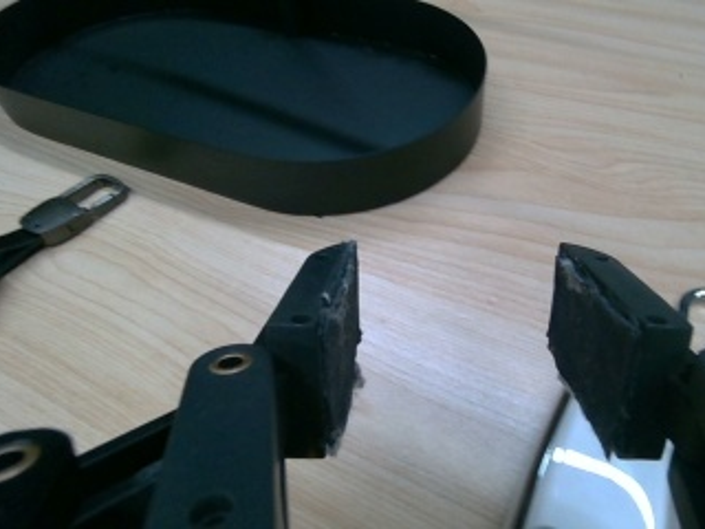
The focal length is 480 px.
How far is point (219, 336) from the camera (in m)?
0.172
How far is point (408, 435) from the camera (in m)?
0.147
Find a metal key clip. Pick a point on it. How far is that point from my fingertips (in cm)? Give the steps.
Where the fingertips would meet: pixel (455, 292), depth ~ 11.2 cm
Metal key clip: pixel (62, 214), depth ~ 20.2 cm
Ahead = object depth - fingertip depth = 20.2 - 11.2 = 9.0 cm
Right of the fingertips ~ -16.0 cm
Down from the fingertips ~ -2.7 cm
Straight-line distance = sqrt(ahead**2 + right**2 + down**2) = sqrt(9.0**2 + (-16.0)**2 + (-2.7)**2) = 18.6 cm
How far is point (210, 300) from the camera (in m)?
0.182
